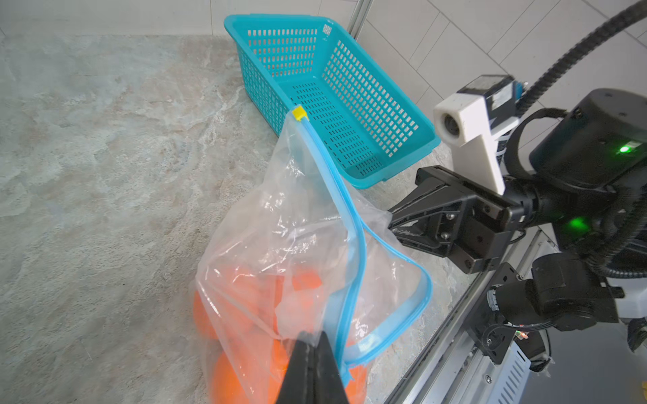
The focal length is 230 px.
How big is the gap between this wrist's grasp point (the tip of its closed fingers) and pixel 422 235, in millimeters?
173

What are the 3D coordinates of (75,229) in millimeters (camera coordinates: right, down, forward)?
(-273, 17, 258)

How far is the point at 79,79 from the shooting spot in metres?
0.347

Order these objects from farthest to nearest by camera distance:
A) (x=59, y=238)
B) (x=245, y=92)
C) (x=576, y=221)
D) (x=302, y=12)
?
(x=302, y=12), (x=245, y=92), (x=59, y=238), (x=576, y=221)

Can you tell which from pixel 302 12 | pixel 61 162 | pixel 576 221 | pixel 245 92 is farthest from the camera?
pixel 302 12

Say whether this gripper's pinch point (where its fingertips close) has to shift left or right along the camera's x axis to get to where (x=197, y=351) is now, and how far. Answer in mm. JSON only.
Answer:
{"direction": "left", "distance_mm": 125}

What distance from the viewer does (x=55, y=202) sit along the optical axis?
263mm

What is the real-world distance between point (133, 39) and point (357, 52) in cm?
42.8

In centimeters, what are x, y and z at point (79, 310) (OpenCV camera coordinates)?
(-23.8, 9.3, 22.8)

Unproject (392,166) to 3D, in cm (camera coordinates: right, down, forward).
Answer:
(11.6, -6.3, 33.3)

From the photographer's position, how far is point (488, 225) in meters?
0.197

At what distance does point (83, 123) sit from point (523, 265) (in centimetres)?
82.4

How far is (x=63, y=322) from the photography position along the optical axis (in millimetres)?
220

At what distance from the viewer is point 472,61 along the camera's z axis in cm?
55.7

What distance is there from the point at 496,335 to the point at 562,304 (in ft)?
0.335

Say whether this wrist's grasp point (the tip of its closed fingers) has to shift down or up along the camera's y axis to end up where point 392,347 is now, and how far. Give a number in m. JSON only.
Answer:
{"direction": "down", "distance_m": 0.128}

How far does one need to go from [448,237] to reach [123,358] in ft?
1.108

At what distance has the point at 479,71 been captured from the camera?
0.556 metres

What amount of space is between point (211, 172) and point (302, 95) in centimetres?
27.8

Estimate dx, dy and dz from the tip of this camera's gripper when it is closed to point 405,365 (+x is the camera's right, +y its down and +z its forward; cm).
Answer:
(12.6, 14.7, 21.5)

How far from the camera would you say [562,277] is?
1.004 ft

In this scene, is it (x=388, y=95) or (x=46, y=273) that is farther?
(x=388, y=95)

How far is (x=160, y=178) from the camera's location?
31.7 cm

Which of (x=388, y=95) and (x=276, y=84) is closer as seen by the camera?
(x=276, y=84)

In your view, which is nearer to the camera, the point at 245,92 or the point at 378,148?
the point at 245,92

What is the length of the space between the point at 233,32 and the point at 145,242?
1.034 feet

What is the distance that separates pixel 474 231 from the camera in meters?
0.205
